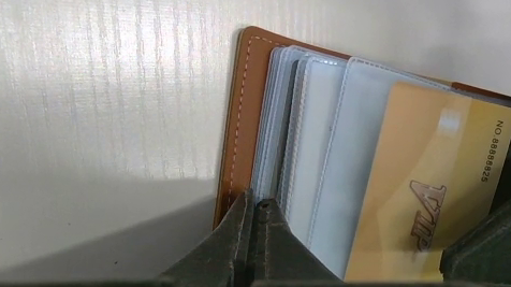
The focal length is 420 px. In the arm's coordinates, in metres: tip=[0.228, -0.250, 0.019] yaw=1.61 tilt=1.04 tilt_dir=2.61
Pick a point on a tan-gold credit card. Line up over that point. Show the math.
Tan-gold credit card: at (442, 145)
Where the gripper would land: (244, 205)
Error right in the image: about 0.056 m
Error up in the image: about 0.021 m
Image right, in the arm's axes = (cos(yaw), sin(yaw)) = (cos(1.61), sin(1.61)) = (-0.039, 0.999)
Image up, in the arm's axes = (-sin(yaw), cos(yaw)) = (-0.999, -0.039)
Move = error right * image right + error up * image up = 0.056 * (-0.039, 0.999) + 0.021 * (-0.999, -0.039) = (-0.023, 0.055) m
Goal = tip + move = (0.228, -0.250) + (-0.023, 0.055) = (0.205, -0.195) m
Length of the move = sqrt((-0.023)^2 + 0.055^2) = 0.060 m
Lined up to begin with (within 0.02 m)? 0.060 >= 0.02, so no
